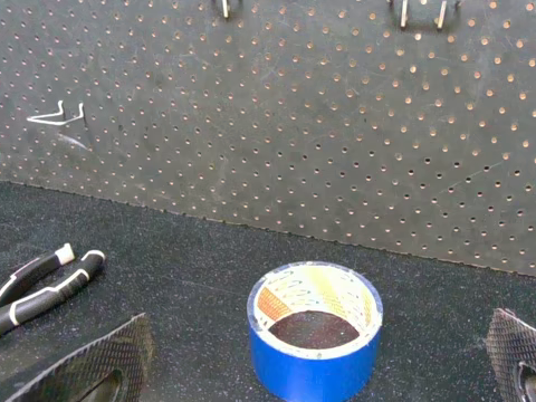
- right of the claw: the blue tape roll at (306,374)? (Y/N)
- N.
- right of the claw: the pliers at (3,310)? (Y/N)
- N.
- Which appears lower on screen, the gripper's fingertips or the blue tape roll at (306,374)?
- The blue tape roll at (306,374).
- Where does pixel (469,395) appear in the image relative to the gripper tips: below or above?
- Below.
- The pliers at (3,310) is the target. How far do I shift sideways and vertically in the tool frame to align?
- Left 9.6 inches / down 5.1 inches.
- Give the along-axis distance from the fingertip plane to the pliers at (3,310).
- 5.0 inches.
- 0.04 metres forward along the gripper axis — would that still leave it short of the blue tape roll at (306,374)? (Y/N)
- Y.
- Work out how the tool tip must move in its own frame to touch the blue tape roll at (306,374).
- Left 0.4 inches / down 4.8 inches / forward 2.9 inches.
